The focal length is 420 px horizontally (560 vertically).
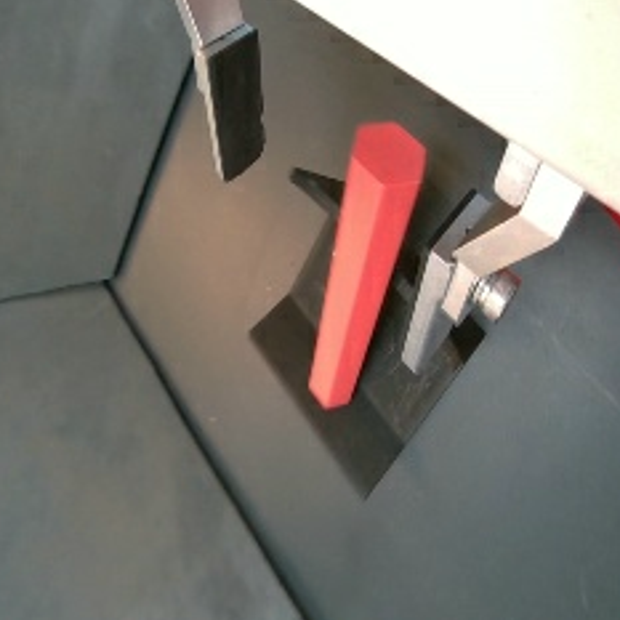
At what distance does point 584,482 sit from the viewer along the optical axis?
23.9cm

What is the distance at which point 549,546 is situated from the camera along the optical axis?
0.250 m

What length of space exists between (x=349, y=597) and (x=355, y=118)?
271 mm

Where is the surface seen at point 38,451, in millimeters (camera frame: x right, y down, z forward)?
(-250, 98, 372)

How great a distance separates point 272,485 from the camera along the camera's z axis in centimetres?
35.1

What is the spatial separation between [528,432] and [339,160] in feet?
0.596

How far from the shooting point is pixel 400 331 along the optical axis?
27.8cm

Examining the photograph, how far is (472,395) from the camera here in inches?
10.45

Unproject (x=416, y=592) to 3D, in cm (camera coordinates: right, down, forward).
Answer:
(7.6, 15.1, 29.4)

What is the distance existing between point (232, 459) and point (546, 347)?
0.259 metres

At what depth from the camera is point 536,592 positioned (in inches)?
10.05

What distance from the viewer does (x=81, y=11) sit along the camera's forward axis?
0.329 m

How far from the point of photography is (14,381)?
0.394 m

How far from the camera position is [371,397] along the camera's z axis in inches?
11.53

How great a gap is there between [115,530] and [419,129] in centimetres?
34.2

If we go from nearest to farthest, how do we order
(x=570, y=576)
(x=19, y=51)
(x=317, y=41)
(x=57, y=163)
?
(x=570, y=576) < (x=317, y=41) < (x=19, y=51) < (x=57, y=163)

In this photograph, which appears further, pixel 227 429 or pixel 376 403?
pixel 227 429

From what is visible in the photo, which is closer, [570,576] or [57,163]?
[570,576]

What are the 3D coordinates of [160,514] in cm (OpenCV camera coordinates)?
(-13.0, 13.5, 35.7)

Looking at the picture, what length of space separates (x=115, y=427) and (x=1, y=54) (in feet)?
0.836

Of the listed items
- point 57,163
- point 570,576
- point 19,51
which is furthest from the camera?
point 57,163

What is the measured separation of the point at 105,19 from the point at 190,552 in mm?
338
